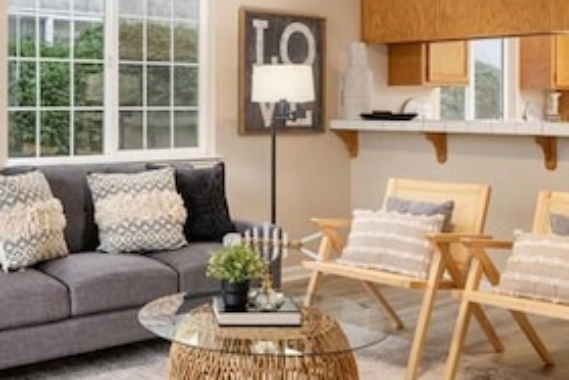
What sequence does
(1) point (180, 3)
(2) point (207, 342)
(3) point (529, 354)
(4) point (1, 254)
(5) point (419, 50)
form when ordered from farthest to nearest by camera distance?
1. (5) point (419, 50)
2. (1) point (180, 3)
3. (3) point (529, 354)
4. (4) point (1, 254)
5. (2) point (207, 342)

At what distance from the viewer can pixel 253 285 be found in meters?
3.53

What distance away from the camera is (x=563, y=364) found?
425cm

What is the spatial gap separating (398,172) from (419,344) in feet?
8.08

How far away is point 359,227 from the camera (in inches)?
169

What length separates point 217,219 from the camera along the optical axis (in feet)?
14.8

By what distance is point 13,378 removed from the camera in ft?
11.8

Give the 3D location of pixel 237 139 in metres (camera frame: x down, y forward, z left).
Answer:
(-0.33, 5.56, 0.31)

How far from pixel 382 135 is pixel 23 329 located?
3.48 metres

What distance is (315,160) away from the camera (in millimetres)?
6089

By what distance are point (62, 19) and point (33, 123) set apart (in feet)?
2.06

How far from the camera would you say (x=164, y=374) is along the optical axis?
12.3ft

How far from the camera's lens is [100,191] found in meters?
4.14

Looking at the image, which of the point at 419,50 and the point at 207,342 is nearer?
the point at 207,342

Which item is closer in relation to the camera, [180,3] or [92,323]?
[92,323]

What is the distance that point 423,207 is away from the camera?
4428mm

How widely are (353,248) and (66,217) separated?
1.42 meters

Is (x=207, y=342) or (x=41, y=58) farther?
(x=41, y=58)

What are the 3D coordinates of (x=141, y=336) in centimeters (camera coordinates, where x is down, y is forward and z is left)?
(66, 384, 65)

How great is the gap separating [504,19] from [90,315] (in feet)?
11.0

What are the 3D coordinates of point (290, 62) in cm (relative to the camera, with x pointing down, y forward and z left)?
(-87, 576, -4)

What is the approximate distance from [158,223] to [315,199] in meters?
2.12

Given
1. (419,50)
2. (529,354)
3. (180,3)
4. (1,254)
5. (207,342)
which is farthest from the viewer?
(419,50)
